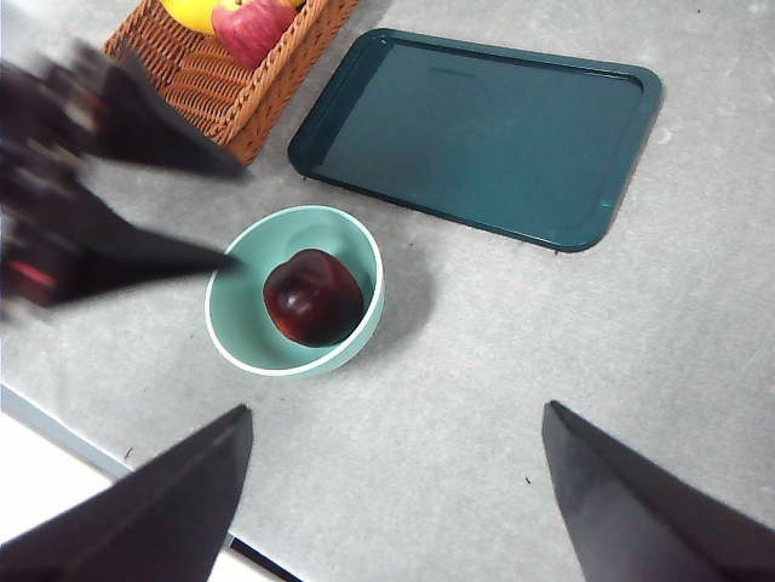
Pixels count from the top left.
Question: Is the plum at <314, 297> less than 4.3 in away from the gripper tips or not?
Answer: no

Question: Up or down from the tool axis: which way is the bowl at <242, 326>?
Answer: You'd move down.

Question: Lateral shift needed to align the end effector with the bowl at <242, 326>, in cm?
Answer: 10.1 cm left, more or less.

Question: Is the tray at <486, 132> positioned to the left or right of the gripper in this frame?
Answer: I'm going with right.

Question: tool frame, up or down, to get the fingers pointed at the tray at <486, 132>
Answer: In the gripper's own frame, the vertical direction toward the tray at <486, 132> is up.

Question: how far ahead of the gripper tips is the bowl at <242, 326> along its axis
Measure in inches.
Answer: Estimated 8.6 in.

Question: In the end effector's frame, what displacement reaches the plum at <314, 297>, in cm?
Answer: Shift 5.1 cm left, 5.3 cm down and 20.4 cm forward.

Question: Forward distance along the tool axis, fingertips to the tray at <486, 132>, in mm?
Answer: The tray at <486, 132>: 336 mm.

